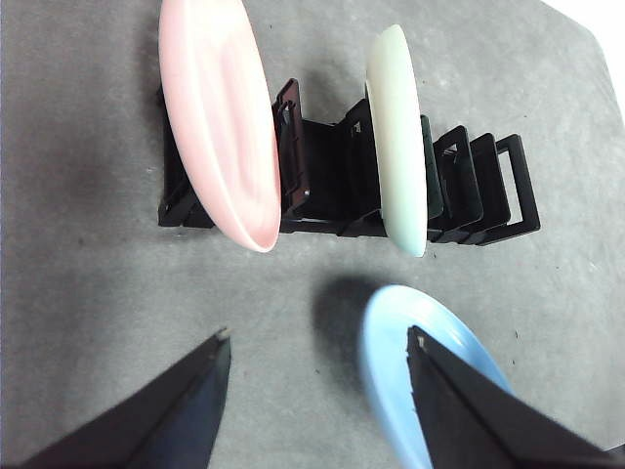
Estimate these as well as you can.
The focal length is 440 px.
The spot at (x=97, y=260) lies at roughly 32.2 cm from the camera.
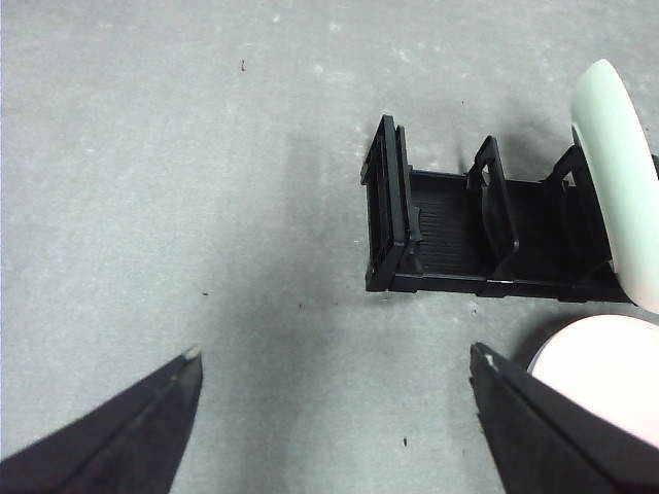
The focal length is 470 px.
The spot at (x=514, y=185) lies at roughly 44.9 cm from the camera.
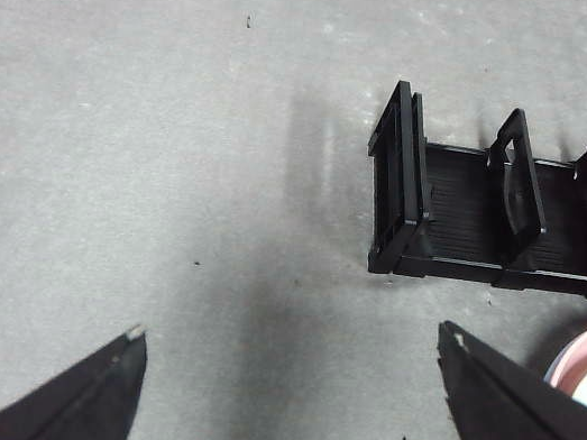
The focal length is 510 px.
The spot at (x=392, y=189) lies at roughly 36.0 cm from the camera.
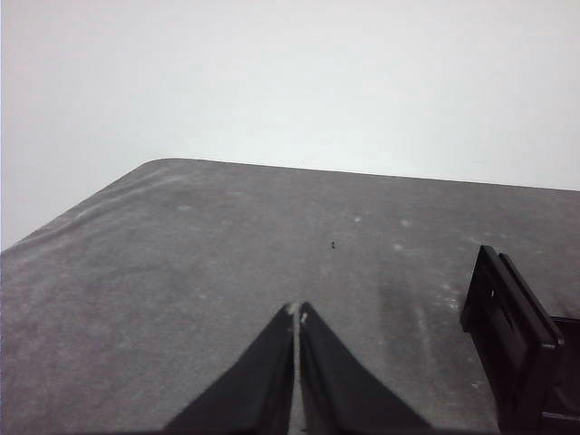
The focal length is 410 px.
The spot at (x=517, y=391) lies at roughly 25.2 cm from the camera.
